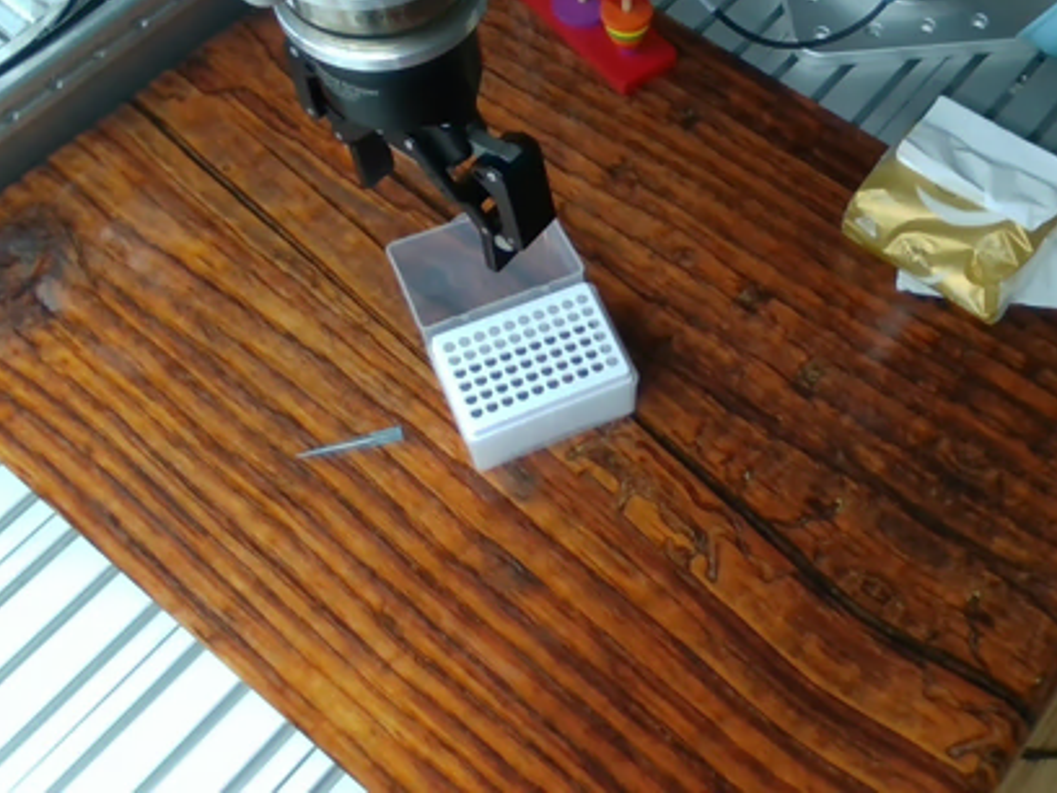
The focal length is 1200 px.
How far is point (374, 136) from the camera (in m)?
0.64
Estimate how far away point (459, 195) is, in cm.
57.4
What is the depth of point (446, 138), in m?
0.55
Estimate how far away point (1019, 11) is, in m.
0.90
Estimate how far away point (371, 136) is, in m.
0.63
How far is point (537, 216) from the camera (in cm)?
58.3
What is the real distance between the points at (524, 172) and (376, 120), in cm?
7.0
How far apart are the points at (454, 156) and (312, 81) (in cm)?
9.6
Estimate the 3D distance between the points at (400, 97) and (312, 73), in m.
0.10
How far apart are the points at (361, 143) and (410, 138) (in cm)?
8.4
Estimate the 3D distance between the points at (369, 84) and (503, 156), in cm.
6.7
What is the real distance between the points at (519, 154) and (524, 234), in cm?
4.7
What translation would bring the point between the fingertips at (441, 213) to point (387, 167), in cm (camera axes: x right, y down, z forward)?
-3.2, -2.7, 1.2
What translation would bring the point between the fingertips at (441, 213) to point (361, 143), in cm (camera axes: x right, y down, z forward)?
-3.9, -3.5, -1.9
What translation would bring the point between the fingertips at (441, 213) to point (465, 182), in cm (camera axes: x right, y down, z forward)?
2.4, -0.8, -7.0
